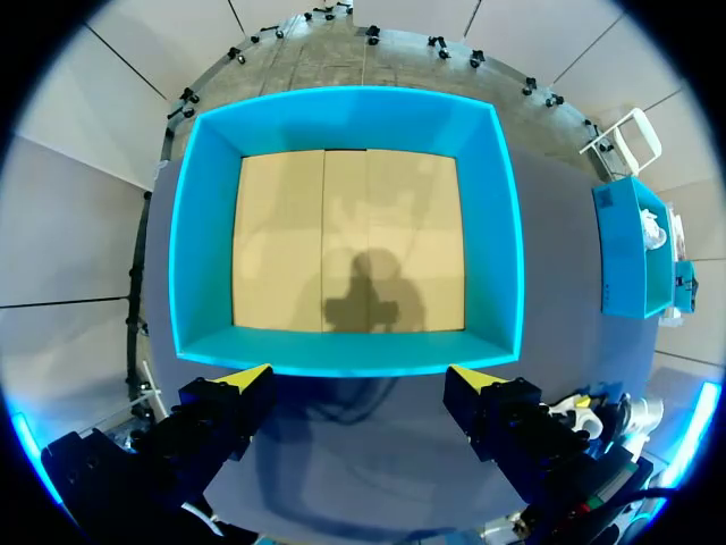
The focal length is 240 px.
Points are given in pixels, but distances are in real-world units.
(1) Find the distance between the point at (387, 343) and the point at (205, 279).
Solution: 24.7 cm
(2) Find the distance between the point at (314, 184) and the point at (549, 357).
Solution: 53.0 cm
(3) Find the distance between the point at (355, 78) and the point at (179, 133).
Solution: 131.1 cm
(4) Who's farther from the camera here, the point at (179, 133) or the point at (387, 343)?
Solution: the point at (179, 133)
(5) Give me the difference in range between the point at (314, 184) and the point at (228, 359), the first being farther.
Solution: 13.2 cm
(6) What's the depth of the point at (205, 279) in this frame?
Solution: 26.5 cm
